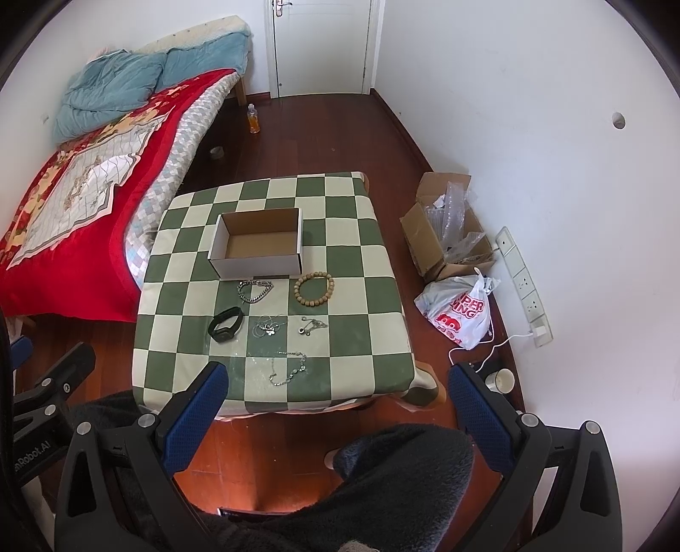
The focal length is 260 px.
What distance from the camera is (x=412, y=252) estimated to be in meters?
0.984

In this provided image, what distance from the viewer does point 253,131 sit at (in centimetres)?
151.7

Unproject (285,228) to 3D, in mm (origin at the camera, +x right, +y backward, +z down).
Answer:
(-113, -553, -131)

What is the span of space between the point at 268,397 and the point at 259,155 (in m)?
1.447

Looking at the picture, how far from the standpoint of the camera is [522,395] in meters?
0.724

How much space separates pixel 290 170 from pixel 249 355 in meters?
1.182

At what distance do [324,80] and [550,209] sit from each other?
7.110 feet

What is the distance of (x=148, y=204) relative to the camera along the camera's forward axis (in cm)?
58.8

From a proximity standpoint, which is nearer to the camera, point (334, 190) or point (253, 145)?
point (334, 190)

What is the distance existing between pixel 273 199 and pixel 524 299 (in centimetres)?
84.4

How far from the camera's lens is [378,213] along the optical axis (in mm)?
1192

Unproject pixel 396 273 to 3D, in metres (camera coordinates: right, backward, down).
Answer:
(0.237, -1.039, -0.062)

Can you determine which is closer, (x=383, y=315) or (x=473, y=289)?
(x=383, y=315)

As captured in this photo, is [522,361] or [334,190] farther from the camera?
[522,361]

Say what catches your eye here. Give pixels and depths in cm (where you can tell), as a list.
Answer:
- thin chain (288, 368)
- black band (225, 323)
- power strip (525, 284): 72.2 cm
- white bag (461, 311): 77.4 cm
- silver chain bracelet (254, 291)
- wooden bead bracelet (314, 287)

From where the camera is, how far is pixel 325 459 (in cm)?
67.5

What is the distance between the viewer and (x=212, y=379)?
8.9cm

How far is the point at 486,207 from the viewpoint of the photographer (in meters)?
0.880
